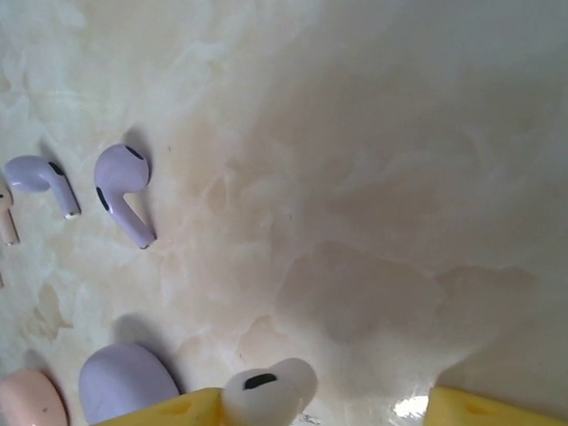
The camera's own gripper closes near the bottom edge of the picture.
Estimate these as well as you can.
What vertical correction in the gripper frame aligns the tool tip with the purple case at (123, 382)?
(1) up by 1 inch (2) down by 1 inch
(2) down by 1 inch
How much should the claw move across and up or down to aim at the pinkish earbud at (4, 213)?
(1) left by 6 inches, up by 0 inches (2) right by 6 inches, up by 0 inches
(1) left by 6 inches, up by 0 inches
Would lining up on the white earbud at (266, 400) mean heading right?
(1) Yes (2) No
(2) No
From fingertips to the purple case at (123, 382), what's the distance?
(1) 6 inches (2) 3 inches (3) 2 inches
(2) 3 inches
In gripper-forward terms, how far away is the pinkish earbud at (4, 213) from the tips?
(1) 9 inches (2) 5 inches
(2) 5 inches
